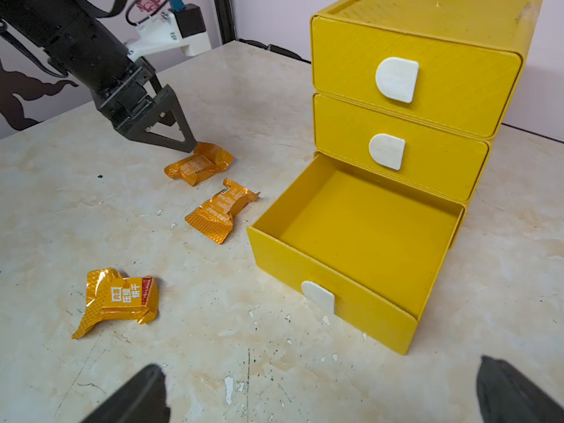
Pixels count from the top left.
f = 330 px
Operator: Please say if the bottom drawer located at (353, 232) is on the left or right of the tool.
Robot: right
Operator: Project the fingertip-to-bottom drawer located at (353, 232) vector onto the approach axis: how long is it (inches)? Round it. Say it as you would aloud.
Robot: eleven inches
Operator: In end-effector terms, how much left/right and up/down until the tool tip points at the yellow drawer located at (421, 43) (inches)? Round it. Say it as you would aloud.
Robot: right: three inches, up: three inches
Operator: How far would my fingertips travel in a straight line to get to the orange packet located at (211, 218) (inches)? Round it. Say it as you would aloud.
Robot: fourteen inches
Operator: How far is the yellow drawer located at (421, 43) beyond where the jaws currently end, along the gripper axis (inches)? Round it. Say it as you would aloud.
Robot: nine inches
